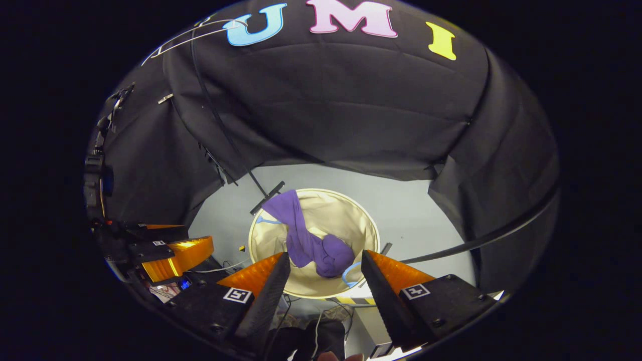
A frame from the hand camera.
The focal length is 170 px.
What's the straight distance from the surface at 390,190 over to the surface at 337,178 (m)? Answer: 0.371 m
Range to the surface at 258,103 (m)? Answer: 0.685 m
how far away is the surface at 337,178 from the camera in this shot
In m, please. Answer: 1.085 m
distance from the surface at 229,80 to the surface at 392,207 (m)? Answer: 1.228 m
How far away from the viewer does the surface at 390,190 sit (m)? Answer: 0.978 m
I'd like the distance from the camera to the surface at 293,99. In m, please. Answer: 0.661 m
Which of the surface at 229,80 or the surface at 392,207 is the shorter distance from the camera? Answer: The surface at 229,80
